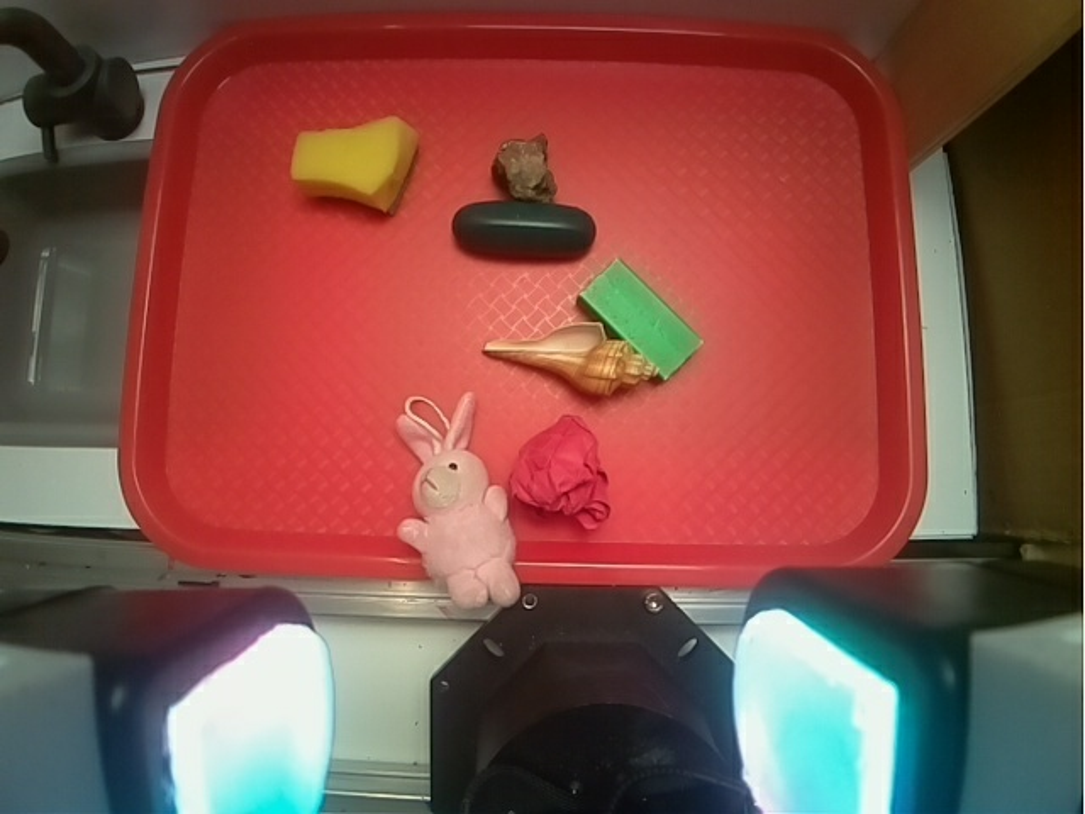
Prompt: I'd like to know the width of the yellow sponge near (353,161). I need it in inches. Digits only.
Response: 1.5

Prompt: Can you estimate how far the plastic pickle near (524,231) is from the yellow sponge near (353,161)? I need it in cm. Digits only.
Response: 9.3

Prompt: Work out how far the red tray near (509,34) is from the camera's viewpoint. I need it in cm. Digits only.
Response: 30.0

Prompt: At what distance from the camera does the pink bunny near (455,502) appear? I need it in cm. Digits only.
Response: 26.0

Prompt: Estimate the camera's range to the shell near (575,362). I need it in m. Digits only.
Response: 0.272

